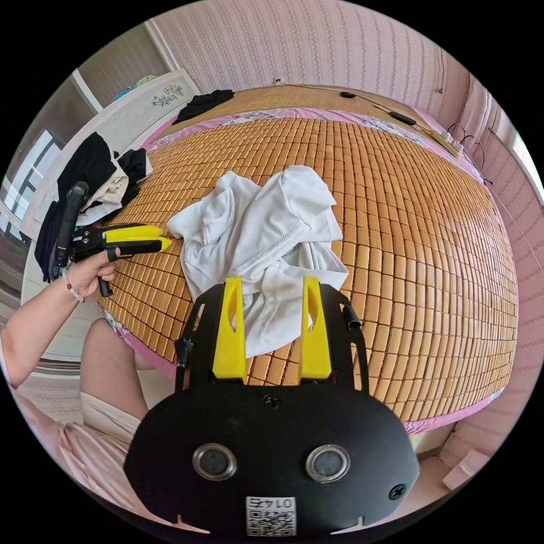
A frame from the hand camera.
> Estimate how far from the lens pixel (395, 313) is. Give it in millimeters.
209 millimeters.
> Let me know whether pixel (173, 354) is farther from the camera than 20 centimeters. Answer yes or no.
Yes.
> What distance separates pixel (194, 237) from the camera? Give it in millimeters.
289 millimeters.
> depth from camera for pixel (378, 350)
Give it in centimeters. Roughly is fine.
20 centimeters.
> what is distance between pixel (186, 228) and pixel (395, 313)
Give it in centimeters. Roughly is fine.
42 centimeters.
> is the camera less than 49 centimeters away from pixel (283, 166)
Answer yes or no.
Yes.
